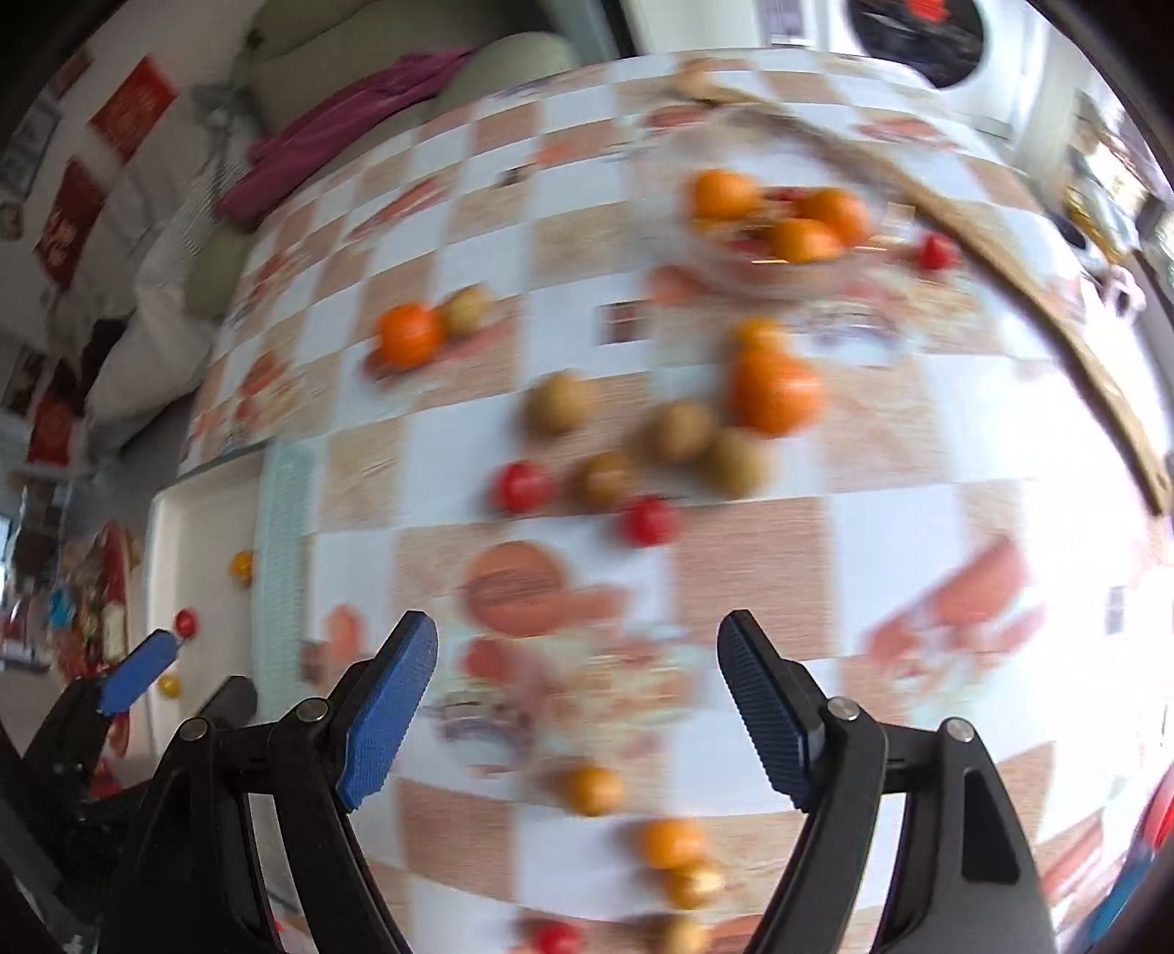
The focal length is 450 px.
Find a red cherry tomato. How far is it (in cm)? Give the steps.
Pixel: (650, 518)
Endpoints: (622, 524), (677, 518)
Apparent size = sqrt((677 - 622)^2 + (524 - 518)^2) = 55 px
Physical size: about 2.1 cm
Distance from the camera = focal length * physical size / apparent size = 450 * 2.1 / 55 = 17.2 cm
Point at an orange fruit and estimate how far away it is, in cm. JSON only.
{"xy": [409, 329], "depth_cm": 21.3}
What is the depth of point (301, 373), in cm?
27.9
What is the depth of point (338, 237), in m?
0.32
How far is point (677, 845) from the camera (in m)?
0.13
